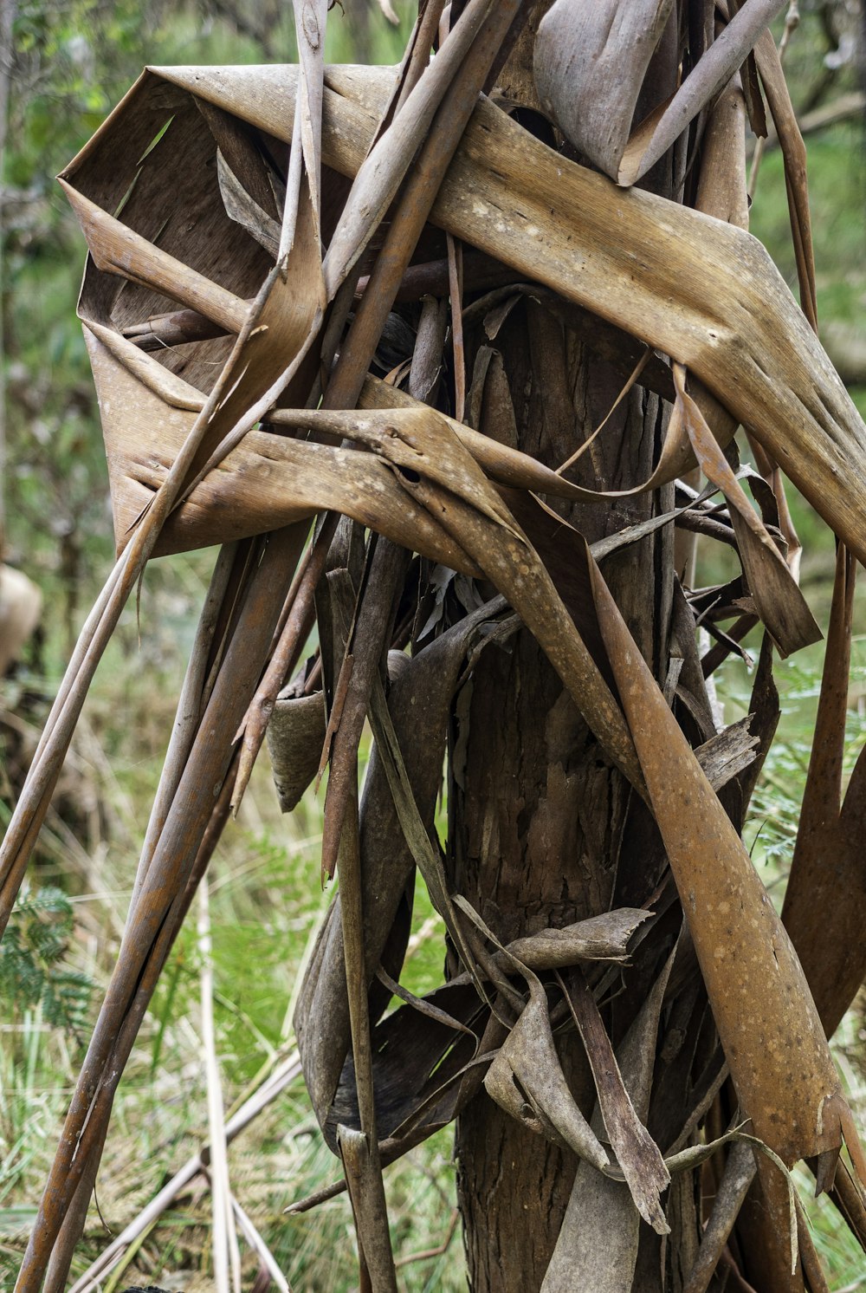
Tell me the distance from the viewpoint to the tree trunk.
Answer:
approximately 1.22m
